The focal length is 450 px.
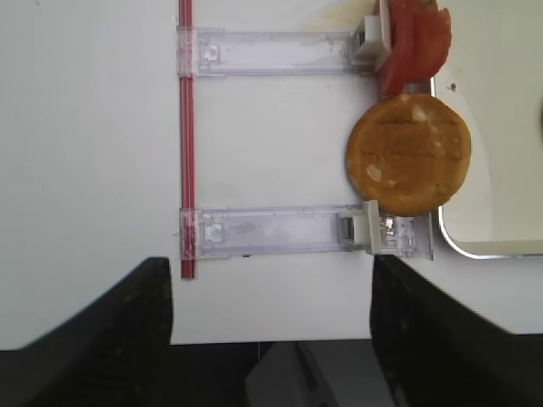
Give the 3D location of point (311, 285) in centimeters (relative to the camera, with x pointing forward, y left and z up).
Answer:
(34.2, -3.0, -6.2)

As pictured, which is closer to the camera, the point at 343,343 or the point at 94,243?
the point at 94,243

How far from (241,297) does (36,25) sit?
26.0cm

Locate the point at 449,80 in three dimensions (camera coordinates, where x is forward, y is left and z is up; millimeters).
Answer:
(353, -141, 97)

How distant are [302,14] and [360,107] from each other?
87mm

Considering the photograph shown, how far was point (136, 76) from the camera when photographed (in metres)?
0.341

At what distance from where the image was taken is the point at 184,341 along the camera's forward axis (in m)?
0.337

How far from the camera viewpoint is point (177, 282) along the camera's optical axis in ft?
1.107

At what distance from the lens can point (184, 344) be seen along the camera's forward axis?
345 millimetres

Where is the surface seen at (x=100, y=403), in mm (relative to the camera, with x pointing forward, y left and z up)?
(75, 28, -33)

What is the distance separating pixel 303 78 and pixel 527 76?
0.178m

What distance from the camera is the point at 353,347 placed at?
373mm

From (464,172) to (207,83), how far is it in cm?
19.7

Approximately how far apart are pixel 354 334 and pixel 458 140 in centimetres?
16.0

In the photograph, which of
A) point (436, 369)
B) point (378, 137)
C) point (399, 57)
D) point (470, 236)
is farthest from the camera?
point (470, 236)

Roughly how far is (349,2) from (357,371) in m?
0.314

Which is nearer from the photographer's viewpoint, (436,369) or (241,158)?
(436,369)

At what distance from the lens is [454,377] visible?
7.3 cm

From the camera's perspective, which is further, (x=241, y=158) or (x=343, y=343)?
(x=343, y=343)

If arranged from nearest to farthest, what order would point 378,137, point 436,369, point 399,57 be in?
1. point 436,369
2. point 399,57
3. point 378,137

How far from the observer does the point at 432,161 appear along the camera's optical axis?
11.87 inches

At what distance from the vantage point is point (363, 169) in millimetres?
331

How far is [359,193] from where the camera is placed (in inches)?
13.62
